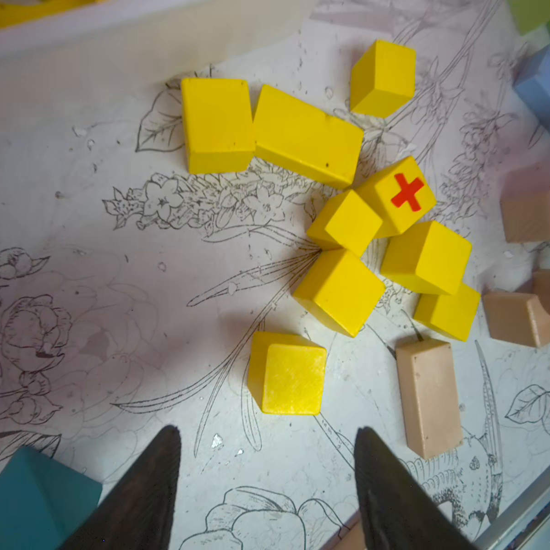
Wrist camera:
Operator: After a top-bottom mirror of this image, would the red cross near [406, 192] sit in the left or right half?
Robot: right
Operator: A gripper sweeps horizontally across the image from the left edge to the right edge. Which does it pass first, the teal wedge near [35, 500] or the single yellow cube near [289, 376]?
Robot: the teal wedge
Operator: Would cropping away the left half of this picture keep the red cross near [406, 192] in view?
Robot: yes
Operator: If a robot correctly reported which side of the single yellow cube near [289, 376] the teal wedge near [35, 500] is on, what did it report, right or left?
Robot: left
